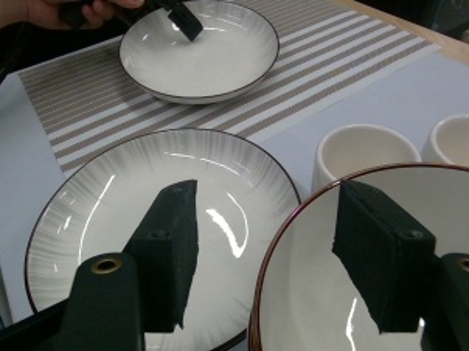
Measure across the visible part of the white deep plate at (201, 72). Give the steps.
Actual size ≈ 18.4 cm
Edges: (120, 52), (277, 52)
Size in pixels = 277 − 120 = 157 px
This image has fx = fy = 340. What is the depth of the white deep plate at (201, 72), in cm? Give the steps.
Depth = focal length × actual size / size in pixels = 340 × 18.4 / 157 = 39.8 cm
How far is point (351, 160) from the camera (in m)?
0.246
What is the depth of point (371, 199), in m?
0.085
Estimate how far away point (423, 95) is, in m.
0.354
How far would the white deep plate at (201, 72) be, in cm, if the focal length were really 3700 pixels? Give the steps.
Depth = focal length × actual size / size in pixels = 3700 × 18.4 / 157 = 433.6 cm
